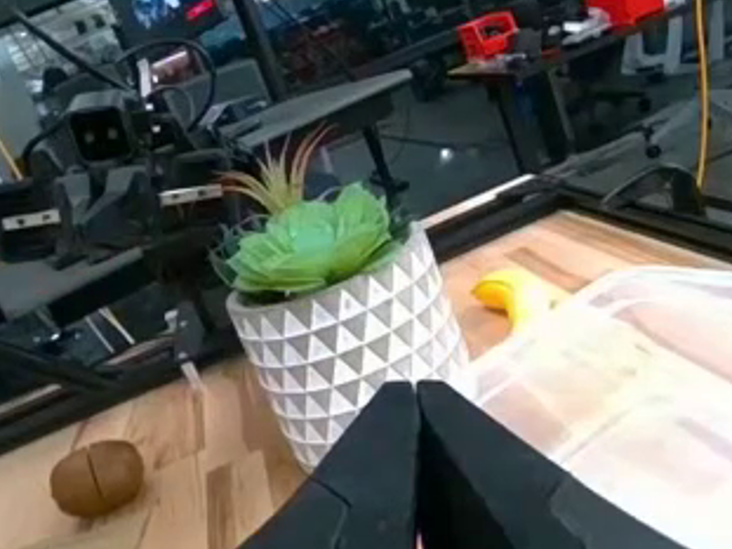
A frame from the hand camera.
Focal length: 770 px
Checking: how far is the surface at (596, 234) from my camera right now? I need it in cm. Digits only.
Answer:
70.1
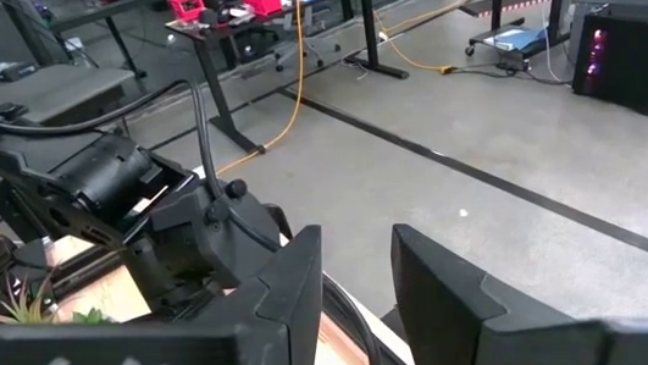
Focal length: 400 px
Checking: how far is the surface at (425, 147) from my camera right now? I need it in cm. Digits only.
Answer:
237.1
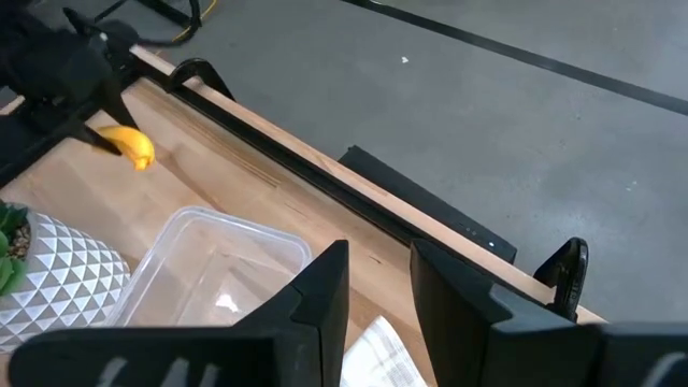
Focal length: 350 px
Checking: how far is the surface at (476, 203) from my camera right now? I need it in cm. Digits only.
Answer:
132.6
